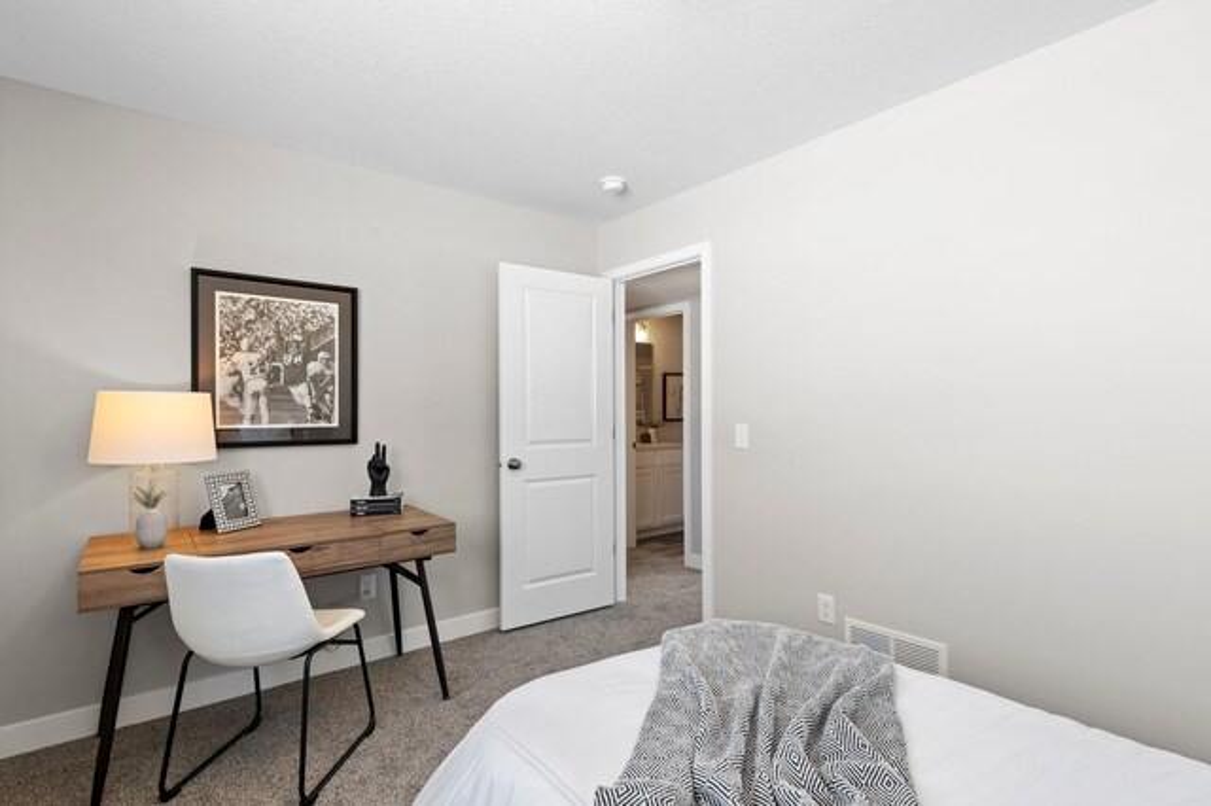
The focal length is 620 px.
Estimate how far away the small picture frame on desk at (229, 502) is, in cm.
257.4
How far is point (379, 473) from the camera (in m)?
2.951
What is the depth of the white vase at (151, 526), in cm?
223.0
